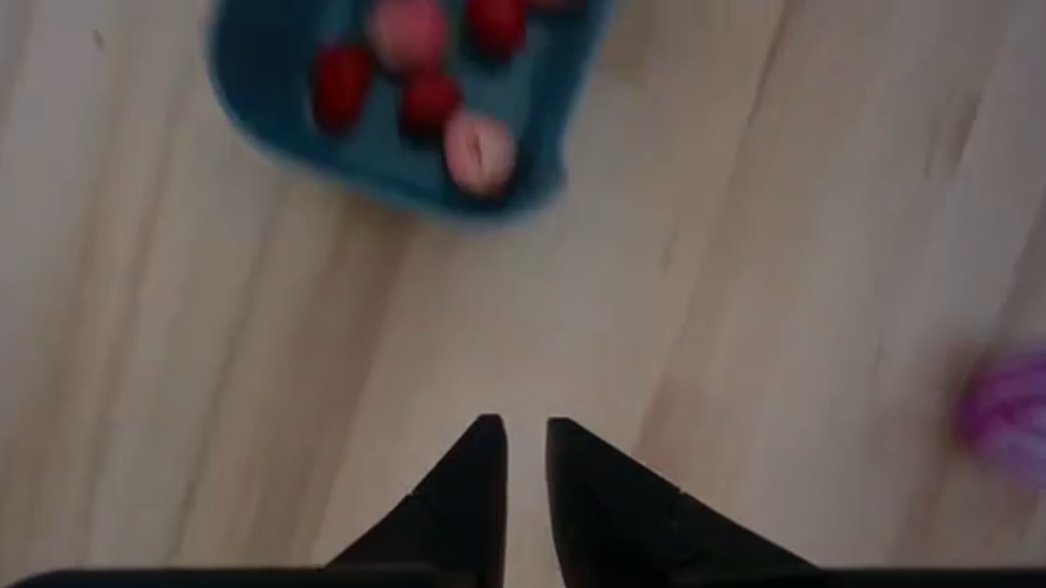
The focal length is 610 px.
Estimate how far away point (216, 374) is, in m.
0.220
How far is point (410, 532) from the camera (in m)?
0.065
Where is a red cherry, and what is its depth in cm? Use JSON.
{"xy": [342, 74], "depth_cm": 20.0}
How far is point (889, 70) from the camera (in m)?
0.238
